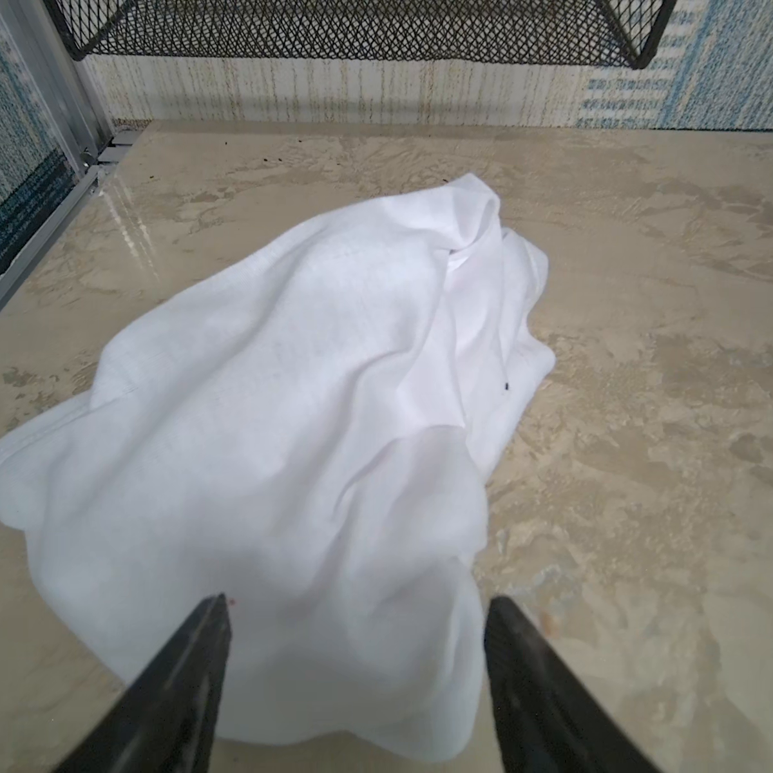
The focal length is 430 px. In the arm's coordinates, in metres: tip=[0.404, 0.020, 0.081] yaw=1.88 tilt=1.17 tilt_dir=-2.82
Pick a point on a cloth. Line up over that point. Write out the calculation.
Cloth: at (269, 462)
Going straight down, the gripper lands at: (357, 674)
Gap right in the picture ~ -0.026 m
Gap up in the picture ~ 0.045 m
Picture right, in the arm's axes = (cos(yaw), sin(yaw)) = (cos(1.88), sin(1.88)) = (-0.304, 0.953)
Picture up, in the arm's axes = (-sin(yaw), cos(yaw)) = (-0.953, -0.304)
Move = gap right * picture right + gap up * picture up = -0.026 * (-0.304, 0.953) + 0.045 * (-0.953, -0.304) = (-0.035, -0.038) m
Goal = tip + move = (0.404, 0.020) + (-0.035, -0.038) = (0.369, -0.018) m
Distance to move = sqrt((-0.035)**2 + (-0.038)**2) = 0.052 m
Already lined up (within 0.02 m)? 0.052 >= 0.02, so no
